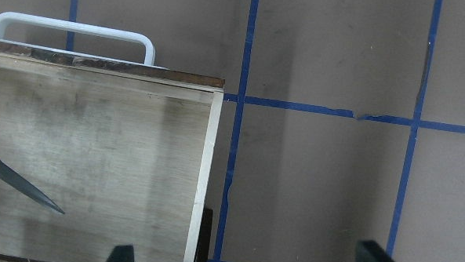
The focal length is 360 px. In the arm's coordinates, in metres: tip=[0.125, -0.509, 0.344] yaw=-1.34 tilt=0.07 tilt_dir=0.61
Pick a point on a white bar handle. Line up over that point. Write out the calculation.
White bar handle: at (4, 19)
Where the gripper would land: (233, 151)
Gap right in the picture ≈ -0.226 m
Gap up in the picture ≈ 0.155 m
Picture right, in the arm's axes = (cos(yaw), sin(yaw)) = (cos(-1.34), sin(-1.34)) = (0.229, -0.973)
Picture up, in the arm's axes = (-sin(yaw), cos(yaw)) = (0.973, 0.229)
Move = gap right · picture right + gap up · picture up = -0.226 · (0.229, -0.973) + 0.155 · (0.973, 0.229) = (0.099, 0.255) m
Goal = tip + move = (0.125, -0.509) + (0.099, 0.255) = (0.224, -0.254) m
Distance to move = √(0.099² + 0.255²) = 0.274 m
Already lined up (within 0.02 m)? 0.274 ≥ 0.02, so no
